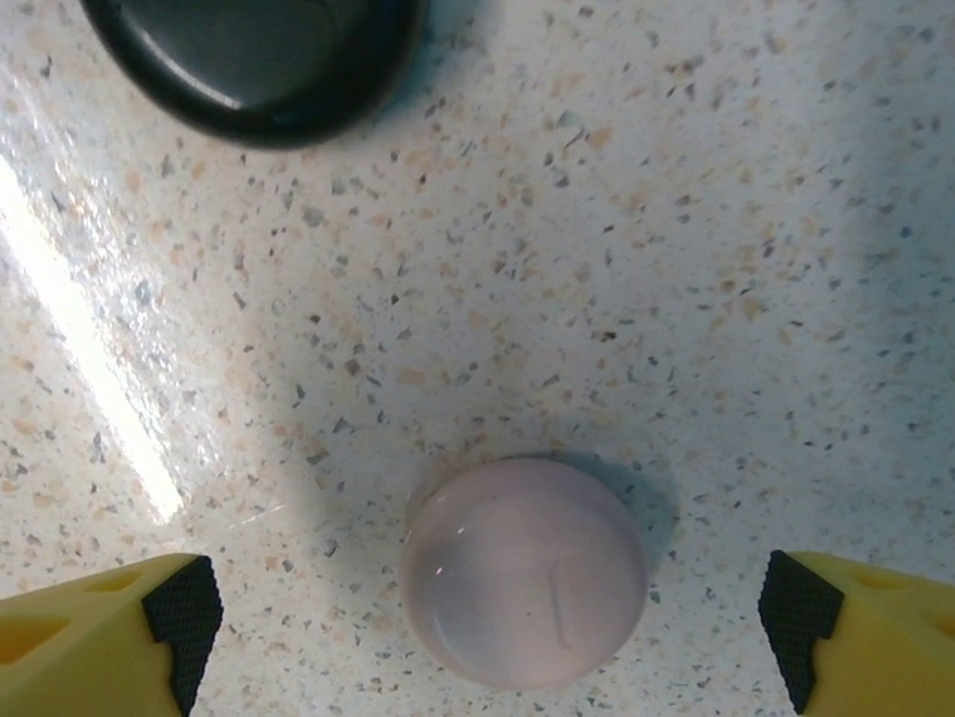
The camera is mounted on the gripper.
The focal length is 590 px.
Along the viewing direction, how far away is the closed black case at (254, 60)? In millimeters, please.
Approx. 81mm
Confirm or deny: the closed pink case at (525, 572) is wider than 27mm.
Yes
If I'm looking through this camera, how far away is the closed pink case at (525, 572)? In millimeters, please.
Approx. 110mm
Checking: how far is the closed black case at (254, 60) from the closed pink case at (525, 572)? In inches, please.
Approx. 4in
